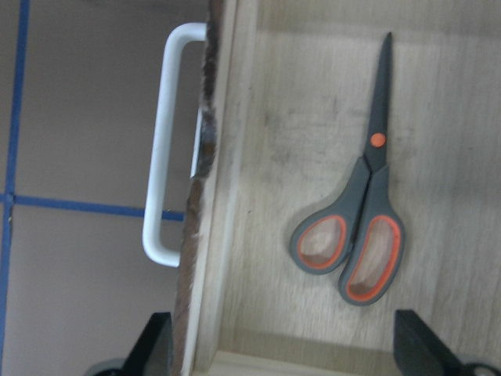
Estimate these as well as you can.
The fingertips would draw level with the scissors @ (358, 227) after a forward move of 4 inches.
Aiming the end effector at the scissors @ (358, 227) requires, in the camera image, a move up.
